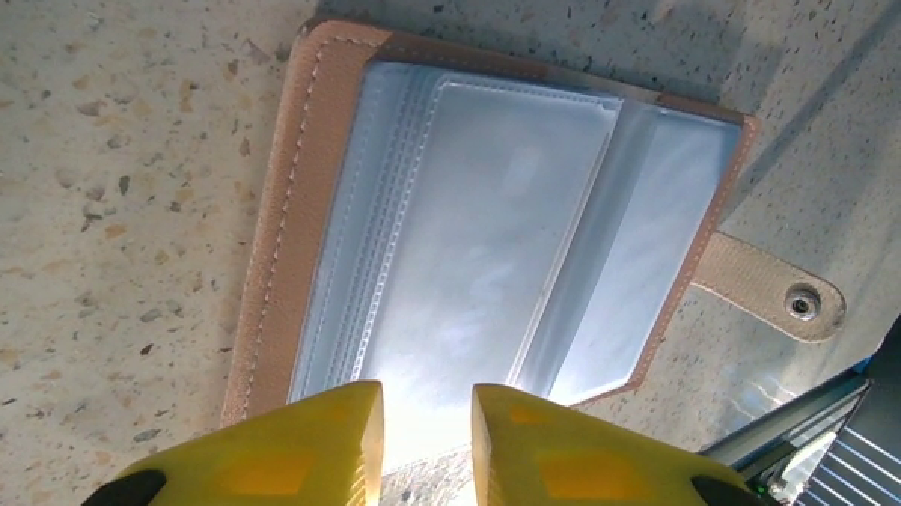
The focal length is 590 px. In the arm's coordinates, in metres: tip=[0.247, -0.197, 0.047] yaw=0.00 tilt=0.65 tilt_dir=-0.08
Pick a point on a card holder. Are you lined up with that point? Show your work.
Card holder: at (494, 243)
Where the gripper would land if it went straight down: (343, 322)
Error right in the image ≈ 0.034 m
Error up in the image ≈ 0.007 m
Image right, in the arm's axes = (cos(yaw), sin(yaw)) = (cos(0.00), sin(0.00)) = (1.000, 0.000)
Image up, in the arm's axes = (-sin(yaw), cos(yaw)) = (0.000, 1.000)
Move = error right * image right + error up * image up = 0.034 * (1.000, 0.000) + 0.007 * (0.000, 1.000) = (0.034, 0.007) m
New position = tip + move = (0.247, -0.197) + (0.034, 0.007) = (0.281, -0.190) m
Distance to move = sqrt(0.034^2 + 0.007^2) = 0.035 m
Lined up (within 0.02 m)? 0.035 >= 0.02, so no
